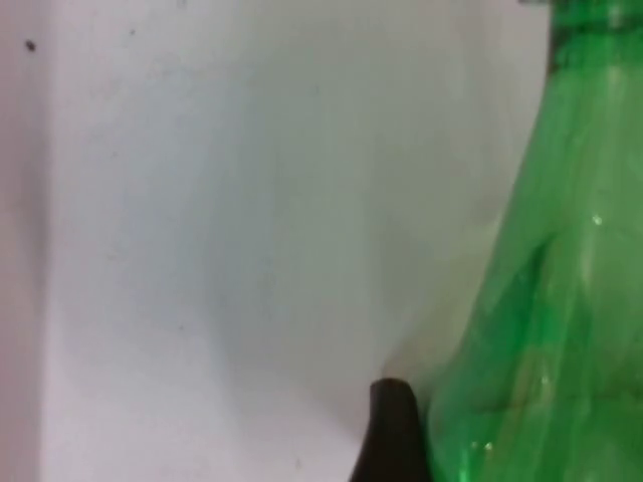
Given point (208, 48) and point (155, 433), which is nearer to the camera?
point (208, 48)

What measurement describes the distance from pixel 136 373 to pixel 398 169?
0.216 feet

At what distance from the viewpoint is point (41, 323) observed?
122 millimetres

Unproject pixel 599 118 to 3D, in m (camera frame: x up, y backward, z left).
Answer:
(0.023, -0.102, -0.046)

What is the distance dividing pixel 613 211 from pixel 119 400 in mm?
100

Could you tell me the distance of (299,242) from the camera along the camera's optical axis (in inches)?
4.50

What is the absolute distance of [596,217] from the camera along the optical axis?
10.5 centimetres

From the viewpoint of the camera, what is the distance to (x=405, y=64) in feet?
0.347

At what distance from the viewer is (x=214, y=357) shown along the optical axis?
121 millimetres

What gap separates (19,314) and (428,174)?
8.3 centimetres

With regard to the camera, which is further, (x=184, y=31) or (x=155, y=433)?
(x=155, y=433)

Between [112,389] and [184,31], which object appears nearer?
[184,31]

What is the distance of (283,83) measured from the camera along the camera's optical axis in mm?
107

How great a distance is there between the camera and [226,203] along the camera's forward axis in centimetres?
11.3

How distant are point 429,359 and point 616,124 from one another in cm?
5.3

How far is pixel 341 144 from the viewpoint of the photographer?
0.110m

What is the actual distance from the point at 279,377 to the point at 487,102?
2.53 inches

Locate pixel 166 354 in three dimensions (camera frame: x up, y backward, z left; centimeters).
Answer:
(-1.9, -12.2, 3.1)

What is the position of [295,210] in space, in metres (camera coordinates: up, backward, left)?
(0.009, -0.113, 0.005)

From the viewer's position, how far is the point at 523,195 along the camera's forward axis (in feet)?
0.355

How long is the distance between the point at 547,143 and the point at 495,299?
0.095 ft
